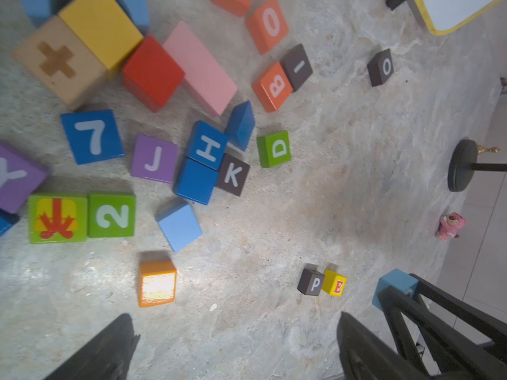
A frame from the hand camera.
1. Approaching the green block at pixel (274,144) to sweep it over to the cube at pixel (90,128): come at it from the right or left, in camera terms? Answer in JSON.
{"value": "right"}
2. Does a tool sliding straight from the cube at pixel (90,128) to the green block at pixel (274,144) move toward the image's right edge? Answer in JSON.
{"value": "yes"}
